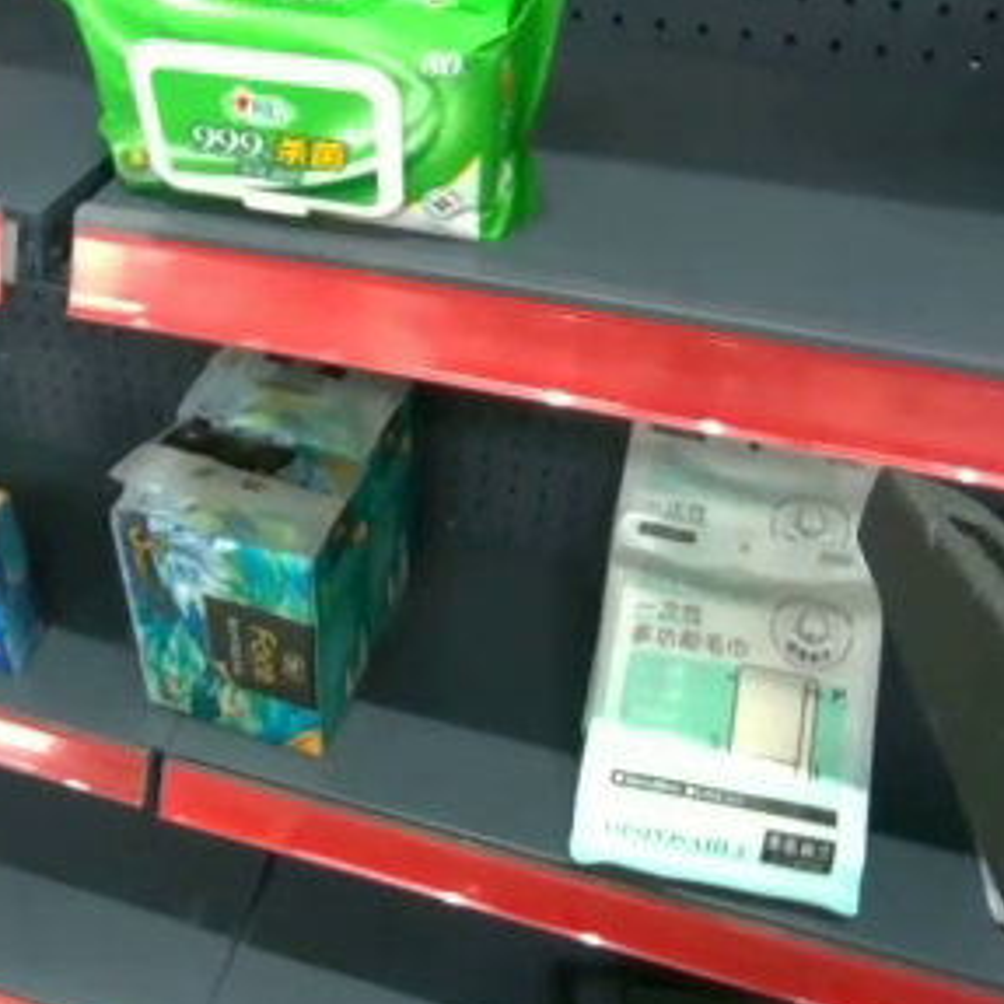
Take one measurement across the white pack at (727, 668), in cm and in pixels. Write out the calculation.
True size ≈ 17.2 cm
Edge pixels: (600, 651), (877, 689)
Size in the image = √((877 - 600)² + (689 - 651)²) = 280 px
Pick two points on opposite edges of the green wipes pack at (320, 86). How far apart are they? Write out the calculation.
True size ≈ 18.4 cm
Edge pixels: (95, 77), (539, 96)
Size in the image = √((539 - 95)² + (96 - 77)²) = 444 px
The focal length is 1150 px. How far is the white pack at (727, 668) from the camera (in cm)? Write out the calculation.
Distance from the camera = focal length · true size / size in the image = 1150 · 17.2 / 280 = 70.6 cm
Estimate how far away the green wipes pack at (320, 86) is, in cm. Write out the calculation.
Distance from the camera = focal length · true size / size in the image = 1150 · 18.4 / 444 = 47.7 cm
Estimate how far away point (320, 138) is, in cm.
46.0
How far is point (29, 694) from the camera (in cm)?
79.4
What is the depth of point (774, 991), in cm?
68.9
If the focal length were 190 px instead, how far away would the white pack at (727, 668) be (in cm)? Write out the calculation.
Distance from the camera = focal length · true size / size in the image = 190 · 17.2 / 280 = 11.7 cm
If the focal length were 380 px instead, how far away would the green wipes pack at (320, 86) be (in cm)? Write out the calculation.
Distance from the camera = focal length · true size / size in the image = 380 · 18.4 / 444 = 15.7 cm
